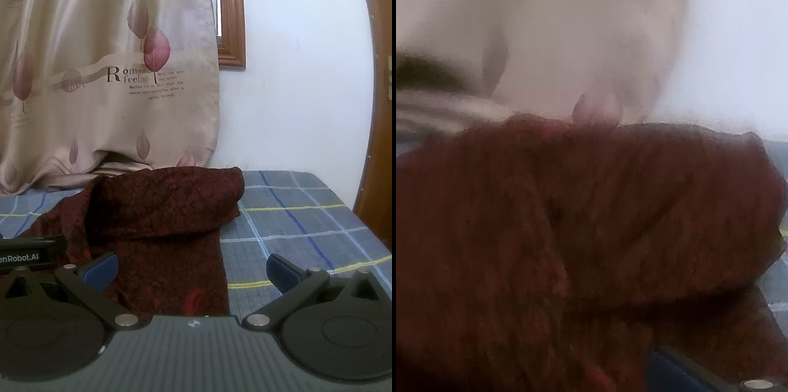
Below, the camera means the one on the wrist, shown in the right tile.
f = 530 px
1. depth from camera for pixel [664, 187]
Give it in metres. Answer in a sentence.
The camera sees pixel [664, 187] at a depth of 0.358 metres.
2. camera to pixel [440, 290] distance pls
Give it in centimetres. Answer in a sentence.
Pixel [440, 290] is at a depth of 25.5 centimetres.
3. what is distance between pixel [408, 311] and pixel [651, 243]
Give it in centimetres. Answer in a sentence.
Measured point to point, pixel [408, 311] and pixel [651, 243] are 16.1 centimetres apart.
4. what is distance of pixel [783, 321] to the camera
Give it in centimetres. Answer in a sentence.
The camera is separated from pixel [783, 321] by 39.4 centimetres.
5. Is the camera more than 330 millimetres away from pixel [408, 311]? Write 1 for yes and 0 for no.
0
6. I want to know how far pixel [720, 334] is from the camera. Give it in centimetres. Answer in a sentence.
In this image, the depth of pixel [720, 334] is roughly 34.2 centimetres.
